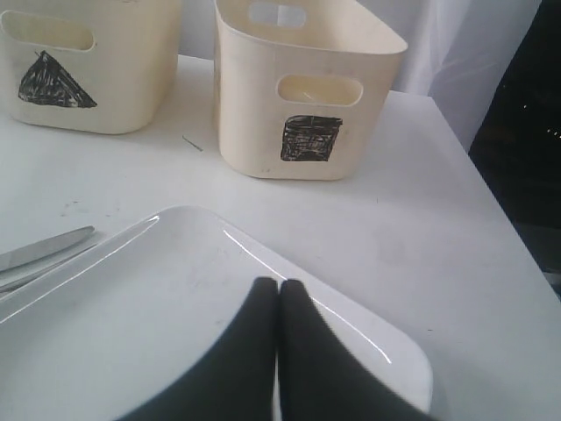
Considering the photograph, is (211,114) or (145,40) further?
(211,114)

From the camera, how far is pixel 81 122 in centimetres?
43.0

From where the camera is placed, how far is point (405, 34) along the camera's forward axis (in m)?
0.75

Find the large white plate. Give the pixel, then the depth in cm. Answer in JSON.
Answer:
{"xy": [174, 307], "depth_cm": 29.0}

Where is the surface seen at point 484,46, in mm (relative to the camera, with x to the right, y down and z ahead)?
(333, -242, 708)

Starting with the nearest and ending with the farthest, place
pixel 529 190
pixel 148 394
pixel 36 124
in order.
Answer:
pixel 148 394 < pixel 36 124 < pixel 529 190

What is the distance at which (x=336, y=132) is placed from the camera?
393 mm

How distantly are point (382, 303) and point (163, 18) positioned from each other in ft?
1.11

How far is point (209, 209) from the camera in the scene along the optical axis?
1.249 ft

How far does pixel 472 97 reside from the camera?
770 millimetres

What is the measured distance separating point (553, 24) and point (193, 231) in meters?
0.96

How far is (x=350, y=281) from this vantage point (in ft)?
1.10

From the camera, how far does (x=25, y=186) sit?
367 millimetres

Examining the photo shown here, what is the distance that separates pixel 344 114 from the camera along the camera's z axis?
378mm

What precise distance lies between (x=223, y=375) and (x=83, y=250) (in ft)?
0.94

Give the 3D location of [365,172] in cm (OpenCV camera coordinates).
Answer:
(9.4, -2.5, 47.5)

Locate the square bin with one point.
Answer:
(307, 97)

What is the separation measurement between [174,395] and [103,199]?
0.33 metres

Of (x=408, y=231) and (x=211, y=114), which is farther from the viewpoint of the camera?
(x=211, y=114)
